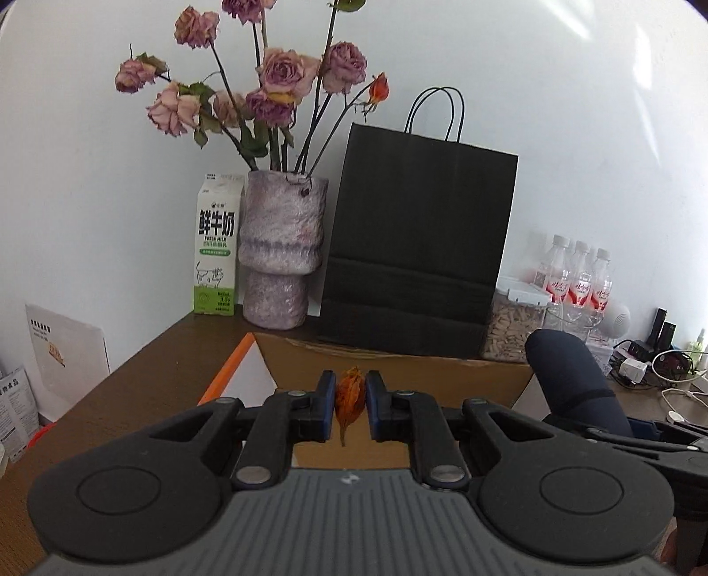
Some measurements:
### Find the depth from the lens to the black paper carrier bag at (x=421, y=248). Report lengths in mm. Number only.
474

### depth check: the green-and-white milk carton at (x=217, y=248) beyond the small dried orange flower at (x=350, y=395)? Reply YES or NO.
YES

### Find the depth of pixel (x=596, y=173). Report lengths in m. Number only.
0.513

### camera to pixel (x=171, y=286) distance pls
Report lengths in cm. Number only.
63.4

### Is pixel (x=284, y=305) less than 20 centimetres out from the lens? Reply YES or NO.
NO

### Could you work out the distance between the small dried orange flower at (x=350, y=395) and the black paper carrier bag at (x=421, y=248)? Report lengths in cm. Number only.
37.7

